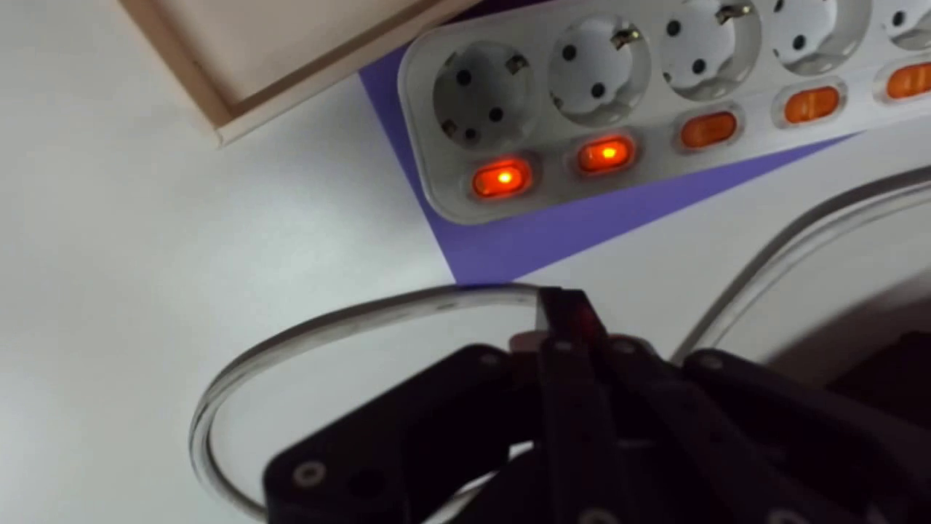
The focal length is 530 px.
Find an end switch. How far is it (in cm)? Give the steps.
Pixel: (502, 178)
Edge pixels: (472, 185), (532, 173)
Apparent size = √((532 − 472)² + (185 − 173)²) = 61 px
Actual size ≈ 2.4 cm
Depth = focal length × actual size / apparent size = 530 × 2.4 / 61 = 20.9 cm
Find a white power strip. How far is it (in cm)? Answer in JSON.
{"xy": [542, 127], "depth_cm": 20.0}
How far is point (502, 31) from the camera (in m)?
0.185
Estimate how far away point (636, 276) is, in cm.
27.1
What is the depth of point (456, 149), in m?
0.199
